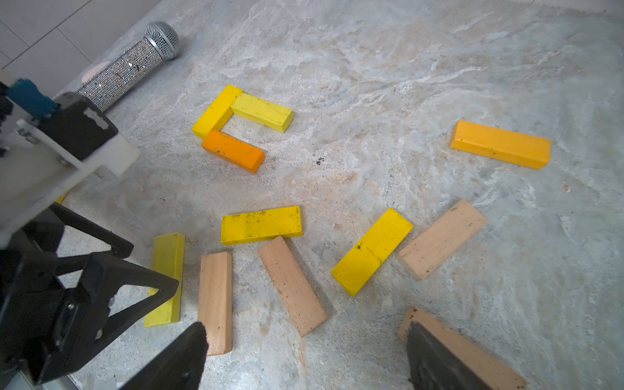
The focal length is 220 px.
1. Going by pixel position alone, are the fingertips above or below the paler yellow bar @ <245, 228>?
below
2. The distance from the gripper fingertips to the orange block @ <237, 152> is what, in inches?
9.6
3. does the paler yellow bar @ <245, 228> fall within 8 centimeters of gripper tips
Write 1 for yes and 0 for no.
0
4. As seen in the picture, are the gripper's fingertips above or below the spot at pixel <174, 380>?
above
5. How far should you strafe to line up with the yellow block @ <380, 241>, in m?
0.077 to the right
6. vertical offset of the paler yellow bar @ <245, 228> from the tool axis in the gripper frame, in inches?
1.7 down
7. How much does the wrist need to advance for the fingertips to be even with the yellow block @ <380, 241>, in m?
0.119
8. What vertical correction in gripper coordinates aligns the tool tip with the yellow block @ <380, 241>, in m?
0.040 down
